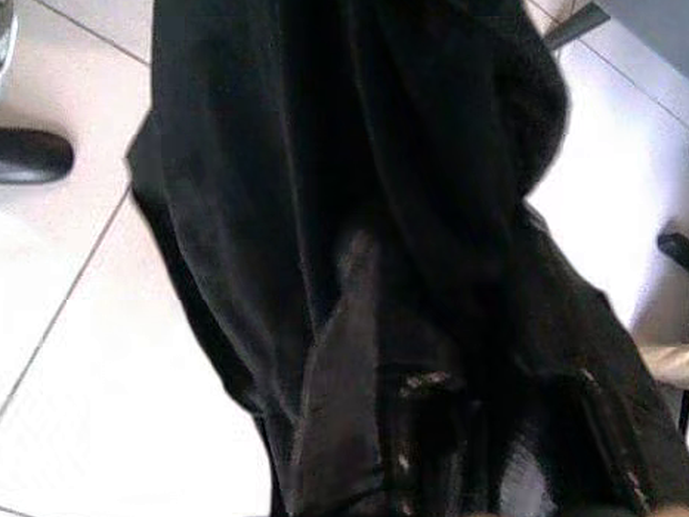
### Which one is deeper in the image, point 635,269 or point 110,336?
Point 635,269

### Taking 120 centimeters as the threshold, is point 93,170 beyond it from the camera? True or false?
False

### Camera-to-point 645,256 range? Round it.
About 107 centimeters

